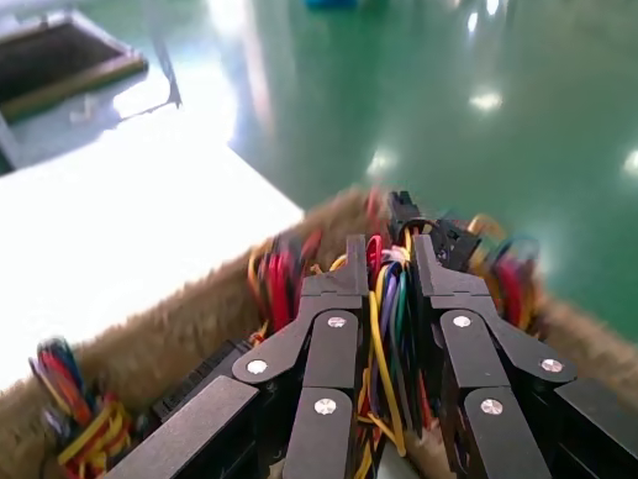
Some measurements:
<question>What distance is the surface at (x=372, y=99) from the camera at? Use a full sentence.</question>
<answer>The range from the camera to the surface at (x=372, y=99) is 2.107 meters.</answer>
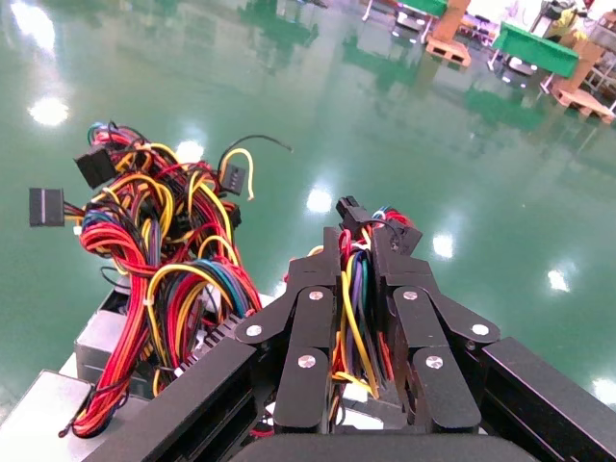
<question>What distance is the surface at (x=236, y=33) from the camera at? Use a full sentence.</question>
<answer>The range from the camera to the surface at (x=236, y=33) is 3.445 meters.</answer>
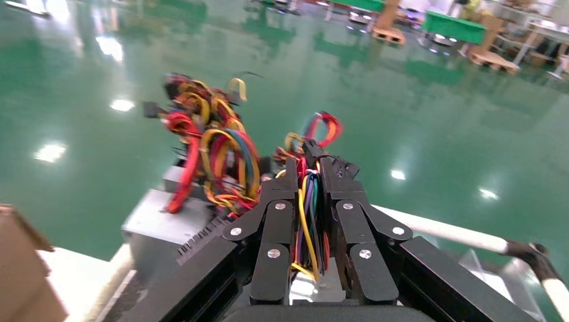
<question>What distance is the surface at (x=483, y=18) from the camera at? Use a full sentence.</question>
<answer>The range from the camera to the surface at (x=483, y=18) is 5.060 meters.</answer>
